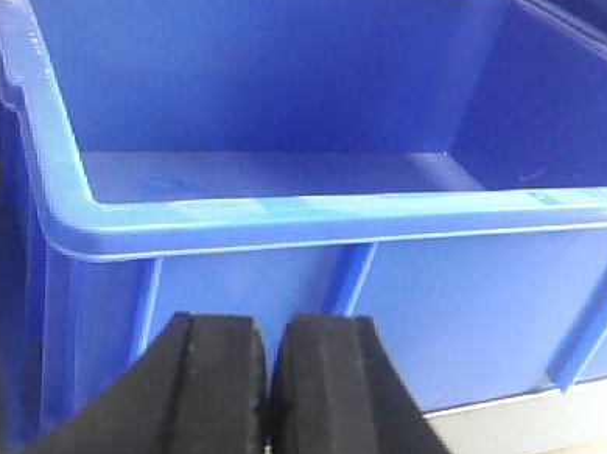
<question>What is the distance between the camera and the spot at pixel x=285, y=227? I need it in cm.</question>
<answer>31.8</answer>
<question>So how far is the spot at pixel x=410, y=266 from the spot at pixel x=436, y=185? I need it in cm.</question>
<answer>34.8</answer>
<question>Say which is more distant from the camera: the spot at pixel x=10, y=81 or the spot at pixel x=436, y=185.</question>
<answer>spot at pixel x=436, y=185</answer>
<question>From the camera's point of view, is the spot at pixel x=472, y=431 more than 100 cm away?</question>
<answer>no</answer>
